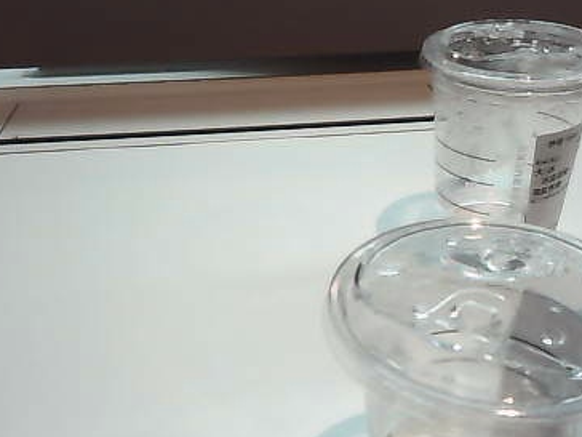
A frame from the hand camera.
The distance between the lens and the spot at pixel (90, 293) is 16 inches.
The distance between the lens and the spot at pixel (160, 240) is 18 inches.
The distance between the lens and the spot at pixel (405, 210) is 19 inches.
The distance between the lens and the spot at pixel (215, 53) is 27 inches.
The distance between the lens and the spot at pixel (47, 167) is 22 inches.
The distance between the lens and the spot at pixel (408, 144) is 23 inches.
